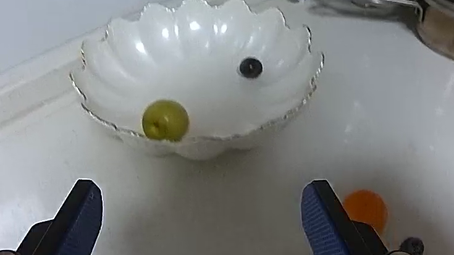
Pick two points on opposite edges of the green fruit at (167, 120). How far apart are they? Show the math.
Real span ≈ 4.8 cm
Edges: (142, 118), (189, 122)
Span in the image = √((189 - 142)² + (122 - 118)²) = 47 px
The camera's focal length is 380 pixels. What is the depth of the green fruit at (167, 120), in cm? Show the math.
Depth = focal length × real span / span in the image = 380 × 4.8 / 47 = 38.8 cm
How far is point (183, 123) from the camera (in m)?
0.39
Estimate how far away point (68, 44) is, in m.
0.49
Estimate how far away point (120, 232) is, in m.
0.33
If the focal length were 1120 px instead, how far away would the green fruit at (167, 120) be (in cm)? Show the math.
Depth = focal length × real span / span in the image = 1120 × 4.8 / 47 = 114.4 cm
